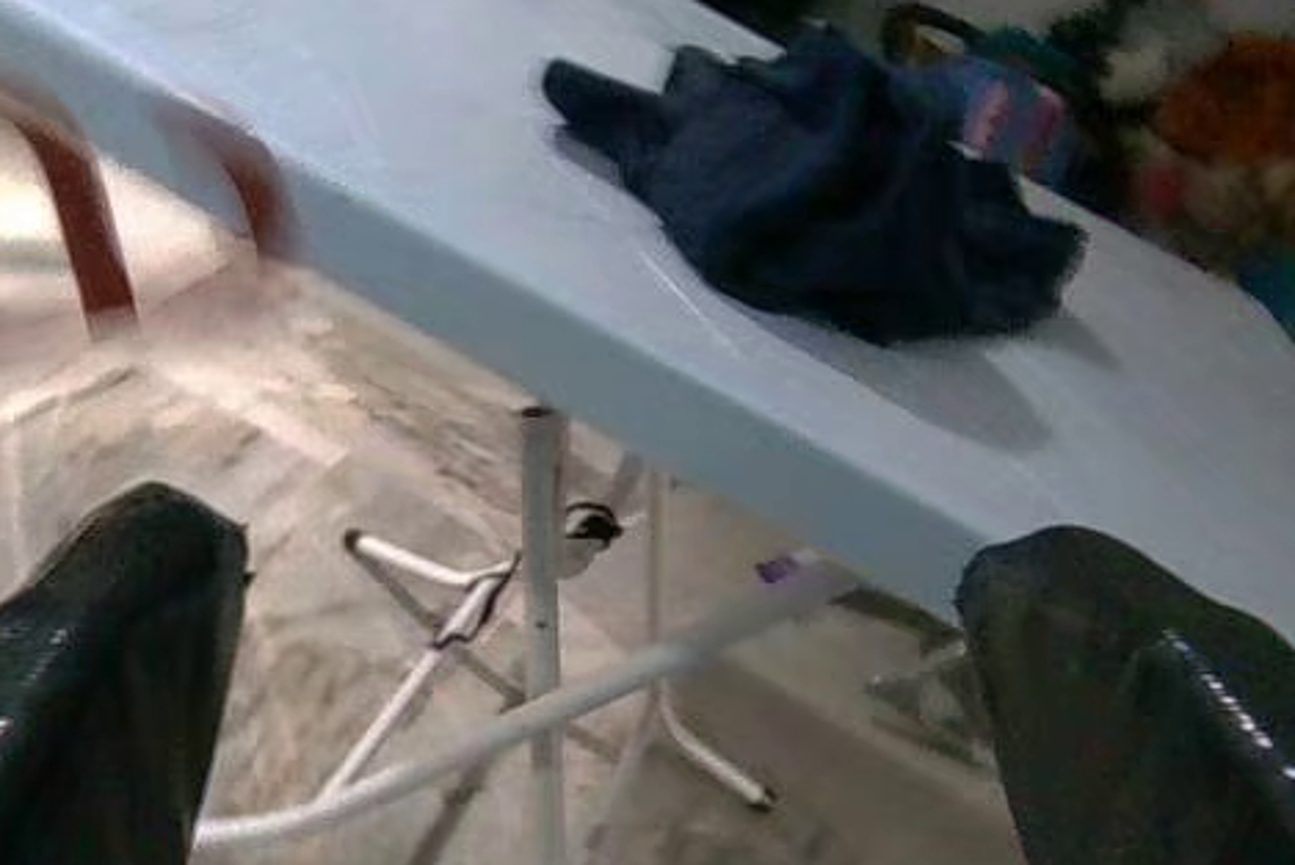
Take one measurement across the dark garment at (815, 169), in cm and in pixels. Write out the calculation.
Real size ≈ 10.3 cm
Opposite edges: (716, 284), (897, 76)
Size in pixels = √((897 - 716)² + (284 - 76)²) = 276 px
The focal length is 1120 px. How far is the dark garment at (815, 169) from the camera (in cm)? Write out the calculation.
Distance = focal length · real size / size in pixels = 1120 · 10.3 / 276 = 41.8 cm
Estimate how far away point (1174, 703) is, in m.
0.071
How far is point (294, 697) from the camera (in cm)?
116.3
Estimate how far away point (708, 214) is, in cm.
45.2
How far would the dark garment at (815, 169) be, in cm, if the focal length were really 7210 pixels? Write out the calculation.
Distance = focal length · real size / size in pixels = 7210 · 10.3 / 276 = 269.1 cm
